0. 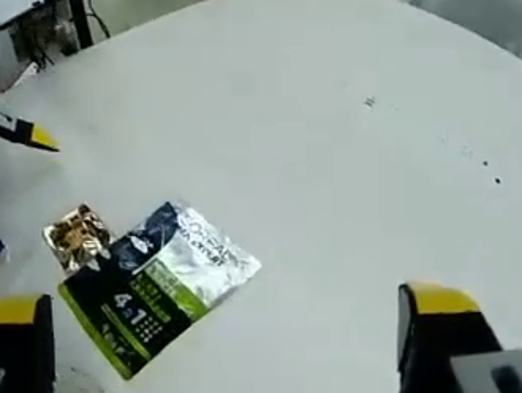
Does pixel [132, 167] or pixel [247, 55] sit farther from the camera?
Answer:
pixel [247, 55]
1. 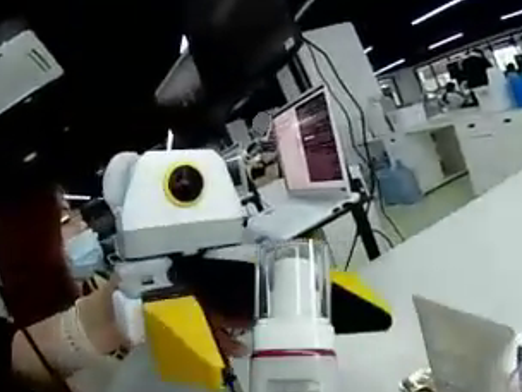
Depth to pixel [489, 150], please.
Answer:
approximately 2.51 m
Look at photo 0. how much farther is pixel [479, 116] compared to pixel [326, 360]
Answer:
approximately 0.21 m
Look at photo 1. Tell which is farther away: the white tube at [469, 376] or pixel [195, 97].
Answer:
pixel [195, 97]
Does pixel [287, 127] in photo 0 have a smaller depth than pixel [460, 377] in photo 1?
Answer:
no
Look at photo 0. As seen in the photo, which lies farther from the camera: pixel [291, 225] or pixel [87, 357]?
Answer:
pixel [291, 225]
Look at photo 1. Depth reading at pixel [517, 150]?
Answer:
approximately 2.22 m
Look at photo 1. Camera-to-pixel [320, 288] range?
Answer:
approximately 0.11 m
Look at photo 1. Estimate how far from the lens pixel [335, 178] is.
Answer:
approximately 0.74 m
